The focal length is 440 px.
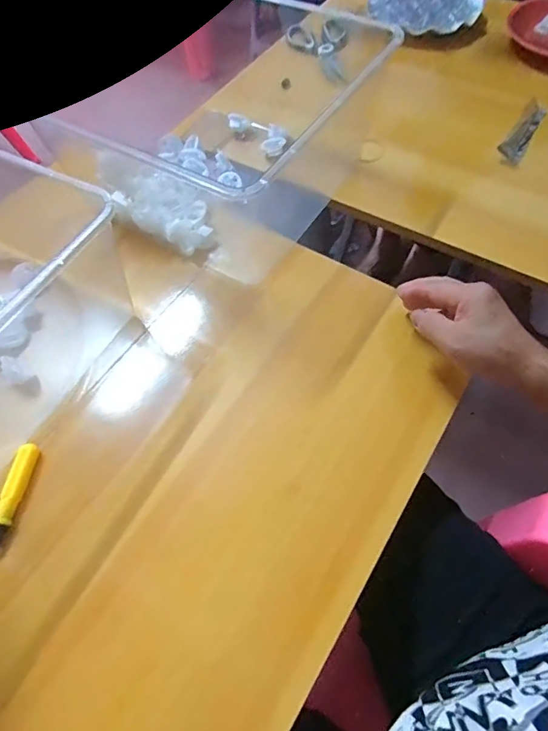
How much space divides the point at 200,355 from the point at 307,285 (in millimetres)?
141

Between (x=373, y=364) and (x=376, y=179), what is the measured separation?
0.284 metres

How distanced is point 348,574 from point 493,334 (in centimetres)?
21.8

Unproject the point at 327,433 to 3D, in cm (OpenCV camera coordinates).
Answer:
(4.9, 6.2, 39.6)

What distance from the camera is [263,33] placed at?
1.497 meters

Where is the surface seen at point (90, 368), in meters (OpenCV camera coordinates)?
(-0.181, 0.003, 0.432)

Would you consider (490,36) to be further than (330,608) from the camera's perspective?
Yes

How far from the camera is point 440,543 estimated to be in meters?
0.449

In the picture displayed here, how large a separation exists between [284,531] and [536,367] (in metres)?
0.234

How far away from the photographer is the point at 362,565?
13.54 inches

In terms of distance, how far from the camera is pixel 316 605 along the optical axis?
335 mm

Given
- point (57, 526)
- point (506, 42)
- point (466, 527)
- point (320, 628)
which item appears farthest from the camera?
point (506, 42)

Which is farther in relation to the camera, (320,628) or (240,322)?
(240,322)

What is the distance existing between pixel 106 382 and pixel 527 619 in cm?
45.7

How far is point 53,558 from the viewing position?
358 mm

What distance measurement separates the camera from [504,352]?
33.0 cm

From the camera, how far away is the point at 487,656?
0.307m

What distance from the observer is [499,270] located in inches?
18.99

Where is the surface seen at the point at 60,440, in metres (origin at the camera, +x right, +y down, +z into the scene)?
(-0.194, 0.069, 0.399)

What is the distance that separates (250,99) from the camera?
66.4 centimetres

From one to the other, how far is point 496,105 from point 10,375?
73.0cm

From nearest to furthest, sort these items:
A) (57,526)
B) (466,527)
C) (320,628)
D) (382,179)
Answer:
(320,628) → (57,526) → (466,527) → (382,179)

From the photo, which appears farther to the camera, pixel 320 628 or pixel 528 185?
pixel 528 185
